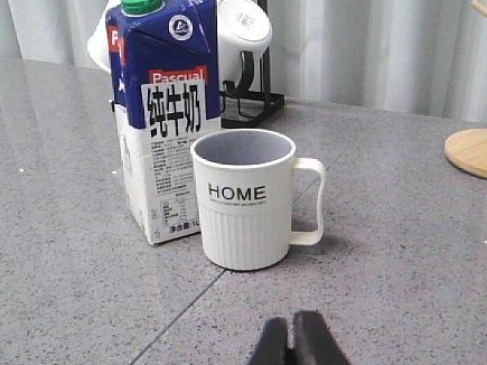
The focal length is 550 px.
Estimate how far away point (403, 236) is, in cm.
50.4
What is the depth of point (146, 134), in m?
0.435
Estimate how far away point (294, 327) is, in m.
0.111
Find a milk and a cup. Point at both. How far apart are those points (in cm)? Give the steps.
Milk: pixel (162, 119), depth: about 43.6 cm
Cup: pixel (246, 203), depth: about 41.9 cm
Offset across the image: about 9.5 cm
Depth offset = 43.6 - 41.9 = 1.7 cm
Distance = sqrt(offset across the image^2 + depth offset^2) = sqrt(9.5^2 + 1.7^2) = 9.7 cm
